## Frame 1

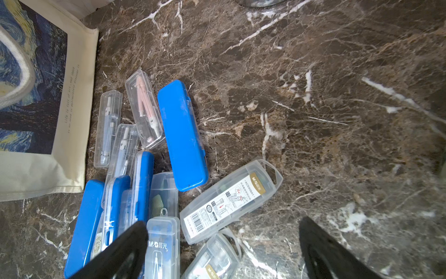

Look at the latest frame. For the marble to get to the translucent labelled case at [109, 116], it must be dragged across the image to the left.
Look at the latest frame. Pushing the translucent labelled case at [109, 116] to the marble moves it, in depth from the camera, closer
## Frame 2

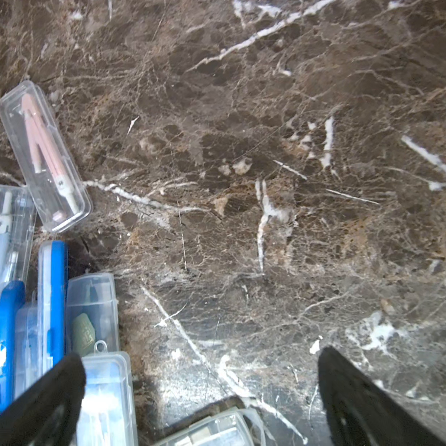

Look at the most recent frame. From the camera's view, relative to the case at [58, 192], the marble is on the right.
